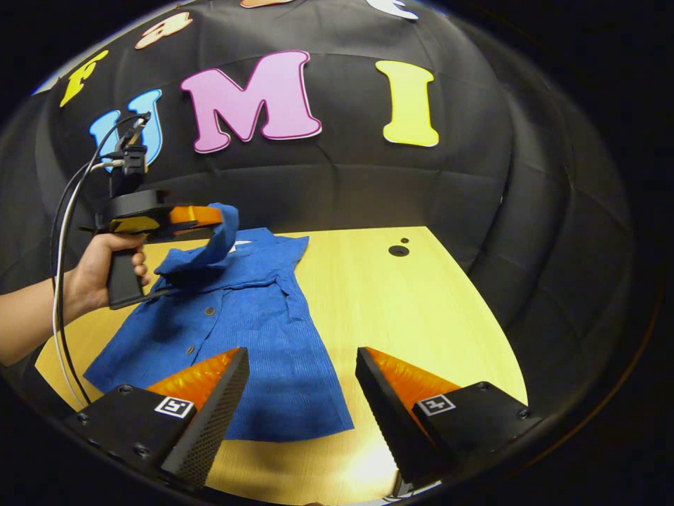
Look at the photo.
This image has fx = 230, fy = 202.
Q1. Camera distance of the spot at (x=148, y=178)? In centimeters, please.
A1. 47.6 centimeters.

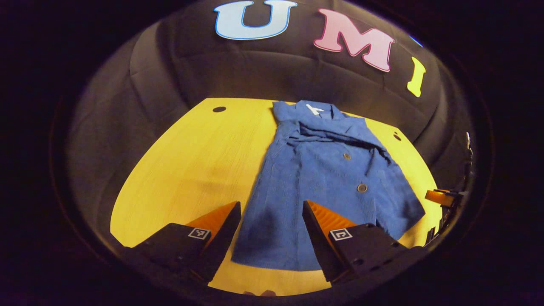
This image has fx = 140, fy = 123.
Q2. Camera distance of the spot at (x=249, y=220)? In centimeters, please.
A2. 20.6 centimeters.

